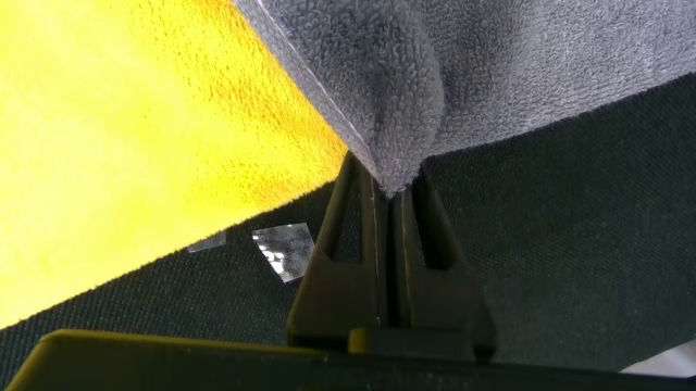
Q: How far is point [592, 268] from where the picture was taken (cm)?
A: The scene depth at point [592, 268] is 16.5 cm.
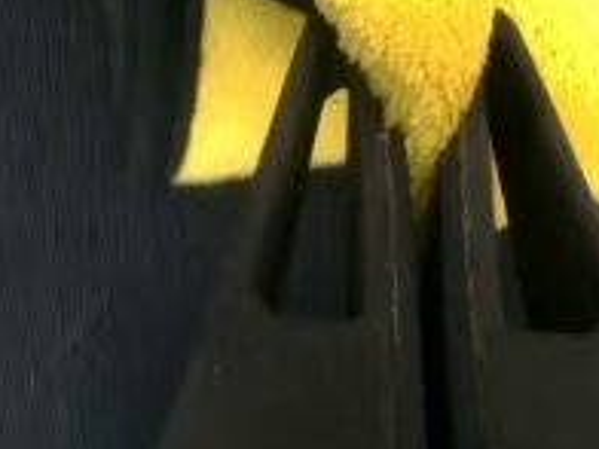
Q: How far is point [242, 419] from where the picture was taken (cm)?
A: The scene depth at point [242, 419] is 8.1 cm.
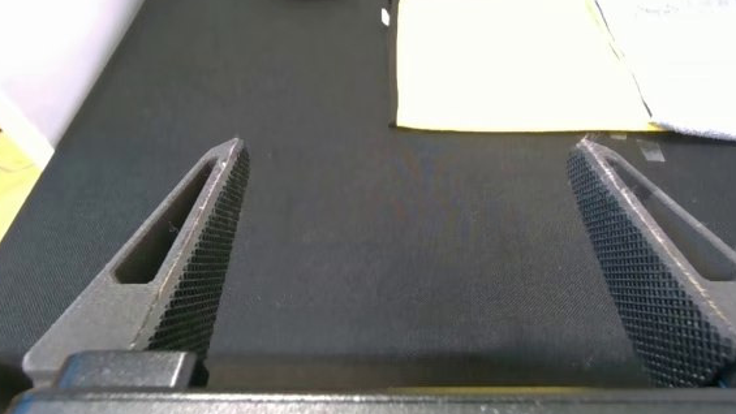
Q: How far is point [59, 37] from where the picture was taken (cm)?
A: The scene depth at point [59, 37] is 45.1 cm.
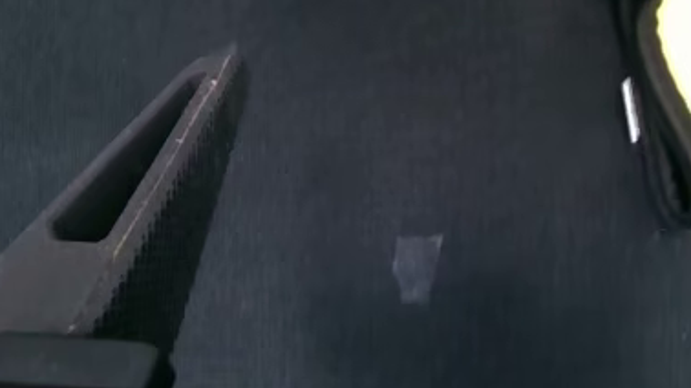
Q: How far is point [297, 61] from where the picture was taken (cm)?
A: The scene depth at point [297, 61] is 22.4 cm.
